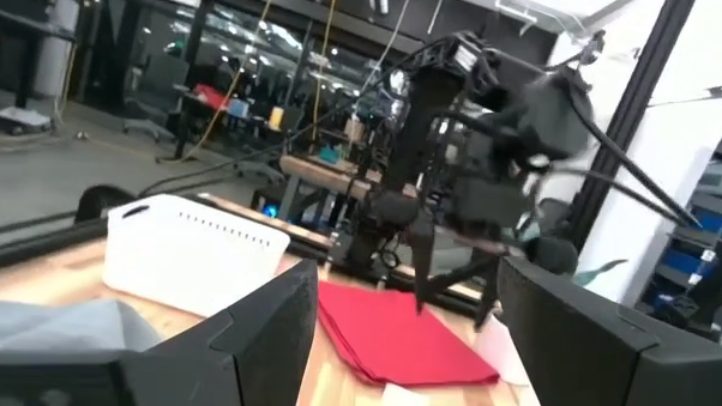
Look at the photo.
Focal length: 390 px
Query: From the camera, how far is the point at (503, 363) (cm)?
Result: approximately 54.9 cm
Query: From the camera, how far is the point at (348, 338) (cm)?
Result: approximately 50.3 cm
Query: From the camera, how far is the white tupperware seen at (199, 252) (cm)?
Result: approximately 43.3 cm
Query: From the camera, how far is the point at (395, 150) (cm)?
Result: approximately 66.8 cm
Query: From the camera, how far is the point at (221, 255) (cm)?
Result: approximately 43.4 cm
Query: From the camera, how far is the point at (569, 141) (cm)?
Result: approximately 29.7 cm
